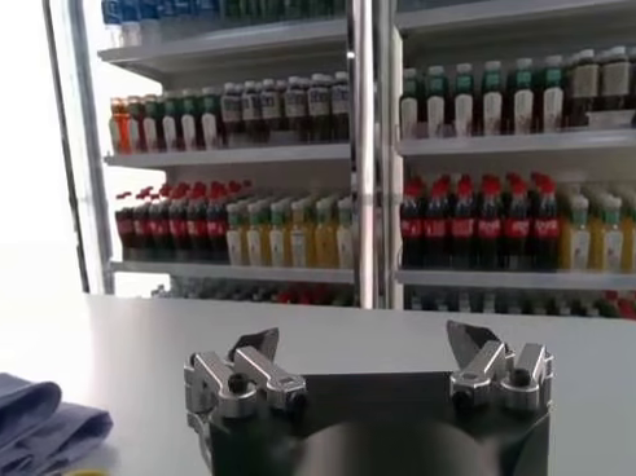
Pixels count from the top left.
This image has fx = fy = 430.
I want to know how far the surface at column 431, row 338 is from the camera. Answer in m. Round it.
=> roughly 0.58 m
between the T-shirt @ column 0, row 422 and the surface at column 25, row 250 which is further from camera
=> the surface at column 25, row 250
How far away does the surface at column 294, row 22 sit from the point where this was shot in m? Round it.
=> roughly 1.25 m
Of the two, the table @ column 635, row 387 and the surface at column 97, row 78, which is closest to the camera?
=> the table @ column 635, row 387
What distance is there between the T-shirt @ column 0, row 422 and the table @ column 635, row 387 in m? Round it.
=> roughly 0.60 m
